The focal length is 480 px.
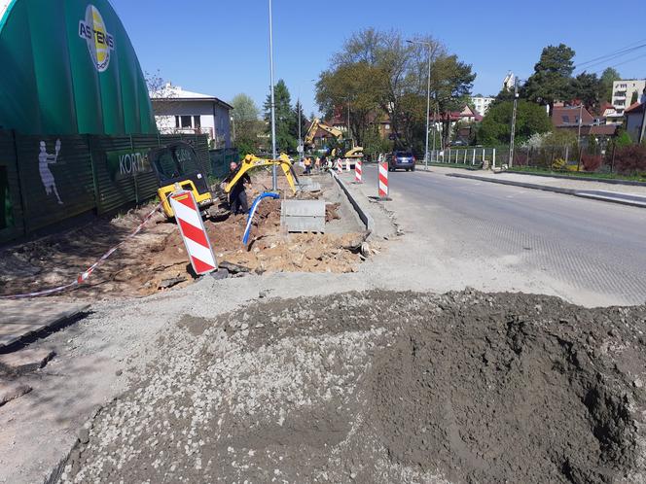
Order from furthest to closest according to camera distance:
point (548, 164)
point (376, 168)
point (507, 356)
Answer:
point (376, 168), point (548, 164), point (507, 356)

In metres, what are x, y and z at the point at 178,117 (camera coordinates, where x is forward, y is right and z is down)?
(45.41, -13.53, -11.71)

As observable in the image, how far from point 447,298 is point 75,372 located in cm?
347

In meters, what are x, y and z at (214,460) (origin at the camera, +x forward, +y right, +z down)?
(3.12, -0.70, 1.41)

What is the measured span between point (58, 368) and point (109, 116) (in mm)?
14900

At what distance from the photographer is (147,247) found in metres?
10.7

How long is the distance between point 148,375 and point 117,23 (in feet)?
59.9

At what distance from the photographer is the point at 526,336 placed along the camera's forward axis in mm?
3990

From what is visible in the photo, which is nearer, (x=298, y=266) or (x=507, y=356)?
(x=507, y=356)

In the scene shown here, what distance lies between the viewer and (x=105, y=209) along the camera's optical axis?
1307 centimetres

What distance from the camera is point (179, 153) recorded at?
14.4m

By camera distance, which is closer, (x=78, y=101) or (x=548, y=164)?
(x=78, y=101)

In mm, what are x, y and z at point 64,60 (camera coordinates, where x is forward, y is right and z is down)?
(13508, -7195, -5054)

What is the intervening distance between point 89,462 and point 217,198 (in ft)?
43.6

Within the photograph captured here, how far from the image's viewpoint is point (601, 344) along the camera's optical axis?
3715mm

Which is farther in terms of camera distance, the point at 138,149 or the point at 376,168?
the point at 376,168

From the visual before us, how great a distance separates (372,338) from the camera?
424 cm

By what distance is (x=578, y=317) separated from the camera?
4121 mm

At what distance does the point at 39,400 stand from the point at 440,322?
329 centimetres

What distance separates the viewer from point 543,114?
65875 mm

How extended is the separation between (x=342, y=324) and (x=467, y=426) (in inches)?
56.0

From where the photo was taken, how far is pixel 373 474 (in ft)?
10.2

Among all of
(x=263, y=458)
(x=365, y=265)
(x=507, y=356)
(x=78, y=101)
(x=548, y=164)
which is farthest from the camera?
(x=548, y=164)
